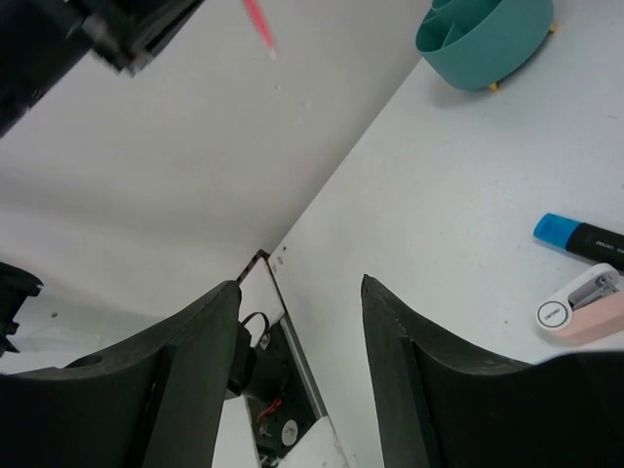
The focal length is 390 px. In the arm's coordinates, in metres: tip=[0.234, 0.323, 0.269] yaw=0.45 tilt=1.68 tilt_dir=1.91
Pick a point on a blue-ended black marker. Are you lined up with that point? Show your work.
Blue-ended black marker: pixel (601, 246)
Where the gripper would land if lowered straight down: (570, 450)
Offset right in the picture ≈ 0.093 m
Offset up in the picture ≈ 0.116 m
Picture right, in the arm's axes = (cos(yaw), sin(yaw)) = (cos(0.45), sin(0.45)) = (0.900, 0.435)
Picture up, in the arm's axes = (-sin(yaw), cos(yaw)) = (-0.435, 0.900)
Move = offset right × picture right + offset up × picture up = 0.093 × (0.900, 0.435) + 0.116 × (-0.435, 0.900) = (0.033, 0.145) m
Goal = tip + move = (0.234, 0.323) + (0.033, 0.145) = (0.267, 0.468) m
Distance to move = √(0.033² + 0.145²) = 0.149 m
Lined up (within 0.02 m)? 0.149 ≥ 0.02, so no
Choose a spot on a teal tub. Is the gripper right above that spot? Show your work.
Teal tub: pixel (475, 41)
Where the gripper would land if lowered straight down: (570, 450)
Offset right in the picture ≈ 0.126 m (measured in the arm's xy plane; from this camera angle, the point appears left of the landing spot)
Offset up in the picture ≈ 0.371 m
Picture right, in the arm's axes = (cos(yaw), sin(yaw)) = (cos(0.45), sin(0.45)) = (0.900, 0.435)
Picture up, in the arm's axes = (-sin(yaw), cos(yaw)) = (-0.435, 0.900)
Move = offset right × picture right + offset up × picture up = 0.126 × (0.900, 0.435) + 0.371 × (-0.435, 0.900) = (-0.048, 0.389) m
Goal = tip + move = (0.234, 0.323) + (-0.048, 0.389) = (0.186, 0.712) m
Distance to move = √((-0.048)² + 0.389²) = 0.392 m
Lined up (within 0.02 m)? 0.392 ≥ 0.02, so no
